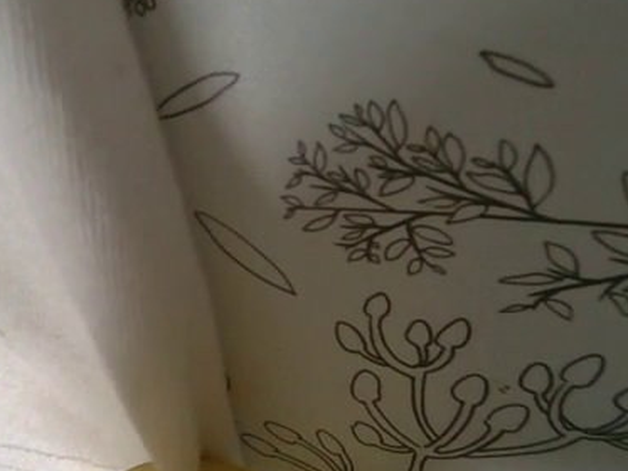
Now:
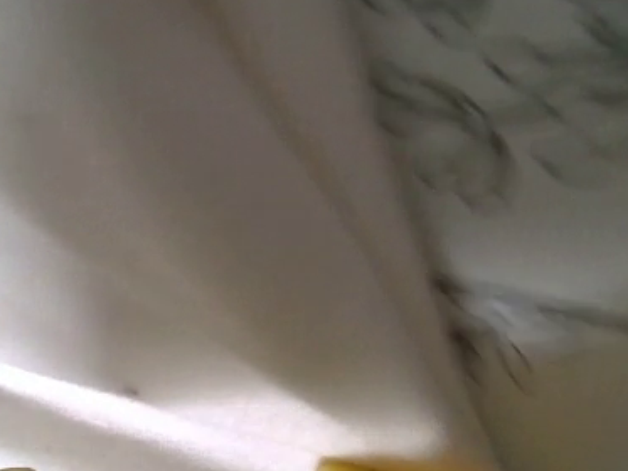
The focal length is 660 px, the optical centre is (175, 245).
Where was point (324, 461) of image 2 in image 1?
moved
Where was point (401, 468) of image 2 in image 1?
moved
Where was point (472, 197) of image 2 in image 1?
moved
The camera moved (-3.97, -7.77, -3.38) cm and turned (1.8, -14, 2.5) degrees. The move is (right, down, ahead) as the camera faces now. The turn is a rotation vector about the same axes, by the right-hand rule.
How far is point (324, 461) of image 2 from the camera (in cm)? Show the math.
Match in image 1: it moved, so can't triangulate
Depth by eye ~ 9.1 cm
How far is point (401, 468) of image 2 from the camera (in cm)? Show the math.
Match in image 1: it moved, so can't triangulate
Depth by eye ~ 8.2 cm
